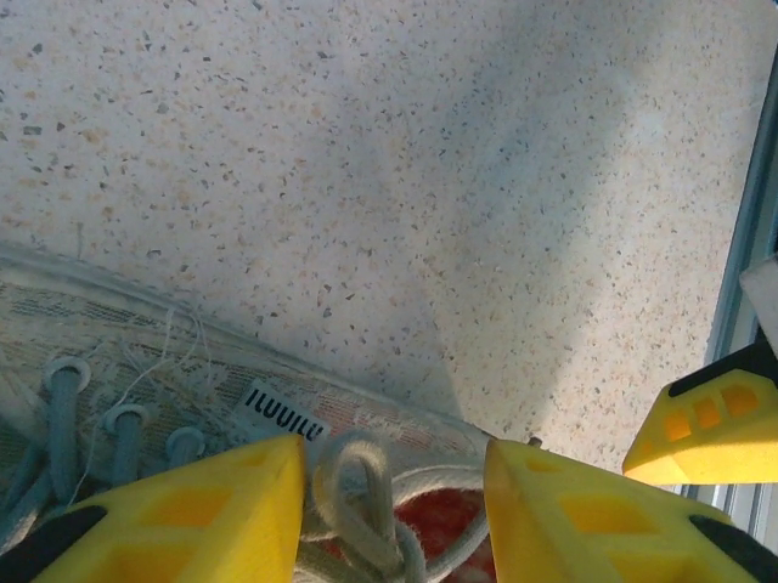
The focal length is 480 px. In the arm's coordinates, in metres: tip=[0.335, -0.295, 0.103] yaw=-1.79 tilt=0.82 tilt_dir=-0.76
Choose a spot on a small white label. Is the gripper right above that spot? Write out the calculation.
Small white label: pixel (265, 413)
Where the gripper would land: (359, 453)
Offset right in the picture: about -0.017 m
Offset up in the picture: about 0.008 m
Picture right, in the arm's axes = (cos(yaw), sin(yaw)) = (cos(-1.79), sin(-1.79)) = (-0.217, -0.976)
Picture up, in the arm's axes = (-sin(yaw), cos(yaw)) = (0.976, -0.217)
Move = offset right * picture right + offset up * picture up = -0.017 * (-0.217, -0.976) + 0.008 * (0.976, -0.217) = (0.011, 0.015) m
New position = tip + move = (0.335, -0.295) + (0.011, 0.015) = (0.346, -0.280) m
Length of the move = sqrt(0.011^2 + 0.015^2) = 0.019 m
Lined up (within 0.02 m)? 0.019 < 0.02, so yes
